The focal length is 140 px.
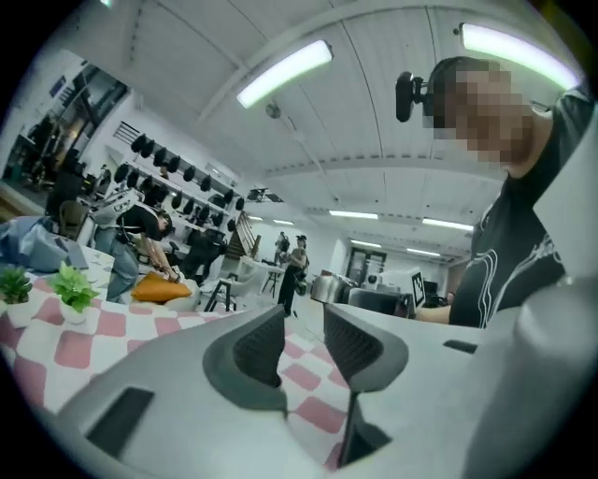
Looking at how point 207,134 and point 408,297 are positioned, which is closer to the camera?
point 408,297

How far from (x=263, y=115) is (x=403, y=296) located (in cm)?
254.0

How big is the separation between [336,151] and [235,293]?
2433 mm

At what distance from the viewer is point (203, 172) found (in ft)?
5.70

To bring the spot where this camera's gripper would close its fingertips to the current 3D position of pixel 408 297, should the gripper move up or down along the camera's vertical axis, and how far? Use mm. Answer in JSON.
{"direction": "down", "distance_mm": 35}

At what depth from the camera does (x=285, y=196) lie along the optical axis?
3.98 metres

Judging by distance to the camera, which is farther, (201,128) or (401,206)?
(401,206)

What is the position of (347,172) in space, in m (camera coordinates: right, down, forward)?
(0.851, -1.205, 2.459)

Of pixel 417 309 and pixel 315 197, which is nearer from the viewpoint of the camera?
pixel 417 309

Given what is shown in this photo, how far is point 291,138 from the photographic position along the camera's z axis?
2062 mm

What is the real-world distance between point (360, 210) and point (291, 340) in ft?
12.82

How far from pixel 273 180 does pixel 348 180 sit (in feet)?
6.16

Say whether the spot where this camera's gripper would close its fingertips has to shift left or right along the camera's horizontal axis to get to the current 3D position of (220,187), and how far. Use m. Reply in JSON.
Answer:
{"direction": "left", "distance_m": 1.433}

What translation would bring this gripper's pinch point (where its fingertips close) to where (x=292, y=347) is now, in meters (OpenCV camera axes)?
(-0.035, 0.283, 0.252)

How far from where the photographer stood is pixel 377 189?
261.0cm

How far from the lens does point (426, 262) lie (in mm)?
3730

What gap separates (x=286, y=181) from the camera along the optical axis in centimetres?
345.6

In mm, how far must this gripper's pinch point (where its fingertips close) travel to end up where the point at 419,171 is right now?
2422

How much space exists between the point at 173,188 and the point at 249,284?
167.9 cm

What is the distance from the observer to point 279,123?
178.7 centimetres

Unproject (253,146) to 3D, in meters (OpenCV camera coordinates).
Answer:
(-0.961, -1.801, 2.459)

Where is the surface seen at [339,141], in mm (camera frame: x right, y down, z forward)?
(567, -1427, 1854)

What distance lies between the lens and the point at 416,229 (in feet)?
10.97

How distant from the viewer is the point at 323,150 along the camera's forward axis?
212.1 cm

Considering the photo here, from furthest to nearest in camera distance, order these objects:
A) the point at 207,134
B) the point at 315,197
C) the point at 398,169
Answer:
the point at 315,197 → the point at 207,134 → the point at 398,169

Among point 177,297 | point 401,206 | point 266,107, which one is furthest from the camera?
point 401,206

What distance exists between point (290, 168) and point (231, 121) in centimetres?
146.9
